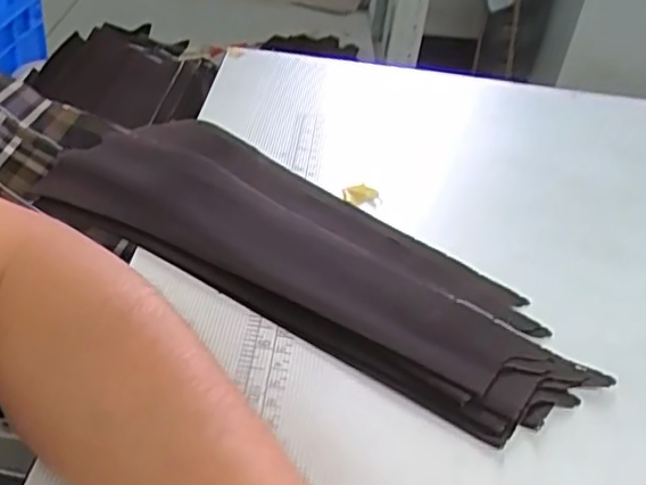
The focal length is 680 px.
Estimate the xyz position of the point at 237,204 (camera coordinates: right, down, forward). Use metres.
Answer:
(-0.048, -0.021, 0.377)

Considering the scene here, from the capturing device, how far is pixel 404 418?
0.286m

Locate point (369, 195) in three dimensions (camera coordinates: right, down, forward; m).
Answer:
(0.028, -0.029, 0.418)

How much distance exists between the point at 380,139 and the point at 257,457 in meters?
0.506

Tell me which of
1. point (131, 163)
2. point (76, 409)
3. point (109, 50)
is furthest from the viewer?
point (109, 50)

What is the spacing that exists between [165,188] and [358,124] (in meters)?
0.324

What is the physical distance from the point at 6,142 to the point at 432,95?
35.1 cm

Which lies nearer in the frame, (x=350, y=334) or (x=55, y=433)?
(x=55, y=433)

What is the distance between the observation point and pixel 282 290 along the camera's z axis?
0.327 metres

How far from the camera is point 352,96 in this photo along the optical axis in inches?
24.99

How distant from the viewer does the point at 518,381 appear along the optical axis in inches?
12.01

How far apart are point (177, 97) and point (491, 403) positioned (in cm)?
54.2

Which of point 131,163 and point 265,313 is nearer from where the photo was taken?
point 265,313

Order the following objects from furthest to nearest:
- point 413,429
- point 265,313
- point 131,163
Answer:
point 131,163
point 265,313
point 413,429

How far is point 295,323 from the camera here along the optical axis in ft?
1.043

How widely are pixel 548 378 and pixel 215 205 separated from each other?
190mm

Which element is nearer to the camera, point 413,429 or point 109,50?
point 413,429

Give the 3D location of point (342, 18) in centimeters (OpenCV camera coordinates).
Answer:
(7.6, -86.9, 266.1)

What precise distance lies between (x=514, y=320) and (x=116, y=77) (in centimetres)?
56.9

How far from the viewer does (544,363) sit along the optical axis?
0.320 meters

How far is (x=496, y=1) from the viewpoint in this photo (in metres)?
2.445

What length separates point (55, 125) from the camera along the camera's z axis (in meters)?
0.544

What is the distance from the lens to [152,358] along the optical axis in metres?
0.223
